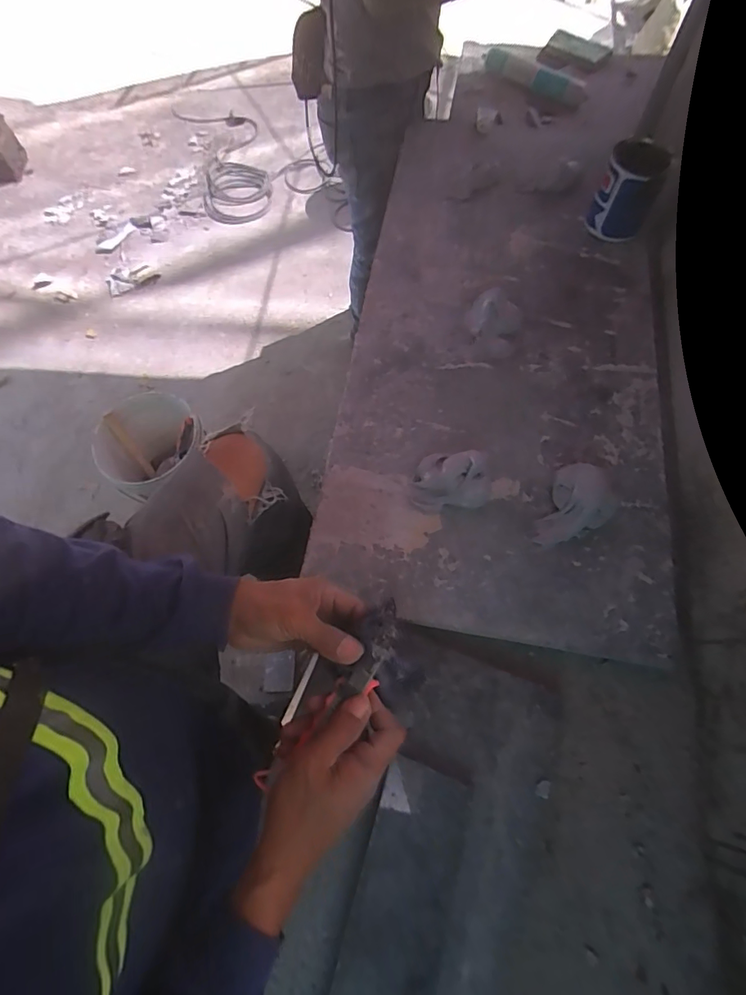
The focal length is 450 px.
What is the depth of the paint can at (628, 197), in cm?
81.7
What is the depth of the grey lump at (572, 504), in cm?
61.7
